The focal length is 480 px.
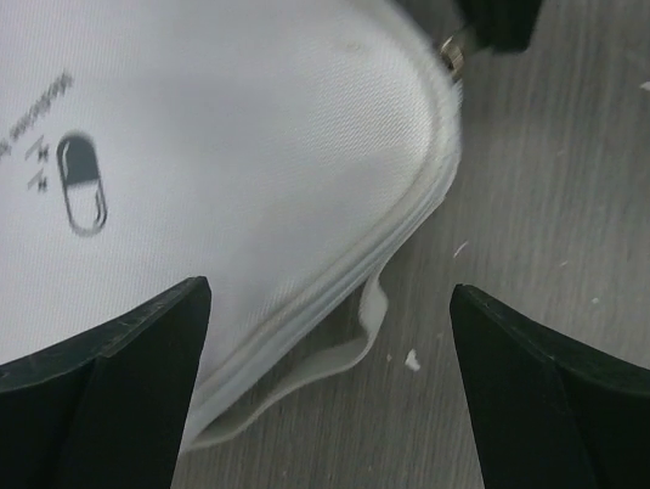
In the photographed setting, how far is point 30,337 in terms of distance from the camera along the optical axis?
7.82 inches

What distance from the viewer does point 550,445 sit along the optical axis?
3.18 inches

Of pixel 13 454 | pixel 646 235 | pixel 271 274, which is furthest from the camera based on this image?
pixel 646 235

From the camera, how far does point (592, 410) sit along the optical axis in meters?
0.068

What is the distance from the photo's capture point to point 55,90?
19.8cm

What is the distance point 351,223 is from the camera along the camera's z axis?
161 mm

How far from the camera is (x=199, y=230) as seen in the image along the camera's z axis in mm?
181

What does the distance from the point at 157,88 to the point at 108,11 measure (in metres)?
0.039

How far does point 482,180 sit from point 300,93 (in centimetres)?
12.6

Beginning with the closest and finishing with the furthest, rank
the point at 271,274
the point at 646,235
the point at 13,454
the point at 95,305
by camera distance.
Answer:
the point at 13,454 < the point at 271,274 < the point at 95,305 < the point at 646,235

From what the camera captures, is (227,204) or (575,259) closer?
(227,204)

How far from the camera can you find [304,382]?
267mm

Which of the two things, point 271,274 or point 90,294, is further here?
point 90,294

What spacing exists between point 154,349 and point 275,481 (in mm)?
198

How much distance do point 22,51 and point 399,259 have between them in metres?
0.199

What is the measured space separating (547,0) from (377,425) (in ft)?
0.801

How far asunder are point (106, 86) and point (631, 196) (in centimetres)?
24.8

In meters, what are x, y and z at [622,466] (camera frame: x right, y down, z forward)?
(0.040, 0.030, 0.062)

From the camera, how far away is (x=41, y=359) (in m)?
0.086

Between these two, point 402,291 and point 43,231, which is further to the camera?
point 402,291

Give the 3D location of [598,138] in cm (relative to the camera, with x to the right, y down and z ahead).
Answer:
(13.9, -5.4, 23.7)

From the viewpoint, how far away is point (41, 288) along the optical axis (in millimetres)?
199

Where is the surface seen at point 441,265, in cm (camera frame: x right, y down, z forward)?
(6.2, 1.1, 25.3)
